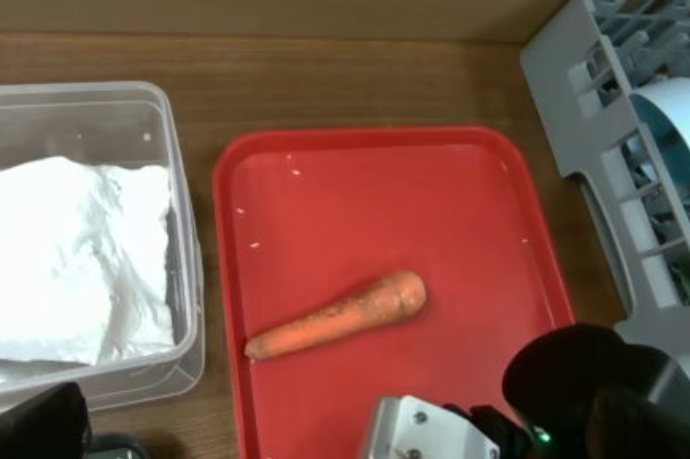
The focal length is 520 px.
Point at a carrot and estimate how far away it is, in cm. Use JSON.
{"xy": [393, 299], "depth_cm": 39.7}
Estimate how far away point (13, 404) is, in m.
0.343
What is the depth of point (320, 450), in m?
0.379
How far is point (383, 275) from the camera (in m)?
0.441
